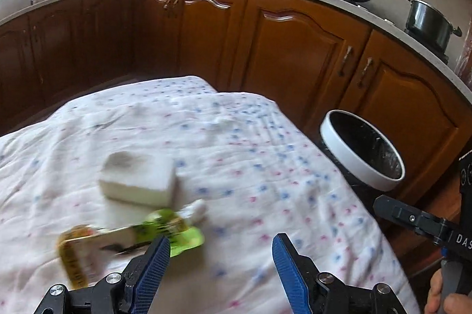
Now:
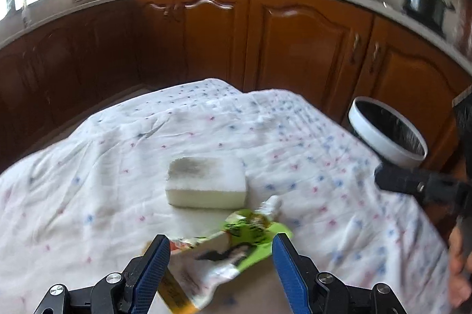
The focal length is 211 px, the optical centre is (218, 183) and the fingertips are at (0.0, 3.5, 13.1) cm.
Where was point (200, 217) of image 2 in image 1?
[126, 211]
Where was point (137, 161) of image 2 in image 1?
[88, 150]
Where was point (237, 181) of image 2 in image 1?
[160, 180]
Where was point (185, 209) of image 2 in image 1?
[116, 201]
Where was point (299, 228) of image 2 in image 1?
[224, 237]
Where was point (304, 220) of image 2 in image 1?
[231, 230]
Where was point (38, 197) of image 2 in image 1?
[3, 174]
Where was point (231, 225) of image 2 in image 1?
[146, 223]
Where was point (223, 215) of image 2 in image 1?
[147, 212]
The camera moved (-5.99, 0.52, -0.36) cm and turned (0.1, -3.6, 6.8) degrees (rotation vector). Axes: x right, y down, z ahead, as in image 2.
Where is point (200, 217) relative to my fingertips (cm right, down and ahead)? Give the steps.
Same point in image 1: (126, 211)
Lens distortion: too large to triangulate
Depth ≈ 20.8 cm
Right of the camera = (x − centre x) × depth ÷ focal length = (200 − 218) × 20.8 ÷ 211 = -1.8 cm
Down from the camera = (y − centre y) × depth ÷ focal length = (217 − 183) × 20.8 ÷ 211 = 3.4 cm
Offset = (right, down, depth) − fingertips = (-1.8, 3.4, 20.8) − (0.0, 3.5, 13.1) = (-1.8, -0.1, 7.7) cm
Is that point where the fingertips would close? no
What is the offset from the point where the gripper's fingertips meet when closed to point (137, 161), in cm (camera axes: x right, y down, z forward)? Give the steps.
Same point in image 1: (88, 150)
Lens distortion: too large to triangulate
Depth ≈ 25.6 cm
Right of the camera ≈ -10.5 cm
Down from the camera ≈ -2.9 cm
Offset = (right, down, depth) − fingertips = (-10.5, -2.9, 25.6) − (0.0, 3.5, 13.1) = (-10.5, -6.4, 12.5) cm
Is that point where the fingertips would close? no
